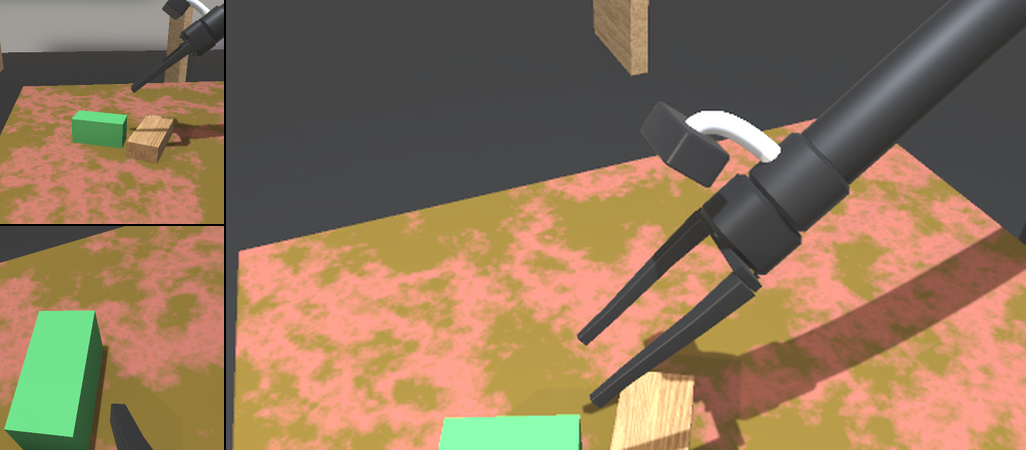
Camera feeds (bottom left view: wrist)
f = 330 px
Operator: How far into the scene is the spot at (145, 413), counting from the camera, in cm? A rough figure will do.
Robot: 25 centimeters.
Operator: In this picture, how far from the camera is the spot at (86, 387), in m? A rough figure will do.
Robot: 0.22 meters.
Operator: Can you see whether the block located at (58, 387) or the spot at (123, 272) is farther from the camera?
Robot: The spot at (123, 272).
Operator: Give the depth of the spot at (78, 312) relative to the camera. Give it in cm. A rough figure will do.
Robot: 25 centimeters.
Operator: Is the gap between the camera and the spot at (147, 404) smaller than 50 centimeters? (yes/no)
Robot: Yes.
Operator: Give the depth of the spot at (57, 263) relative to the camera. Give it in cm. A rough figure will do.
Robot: 36 centimeters.
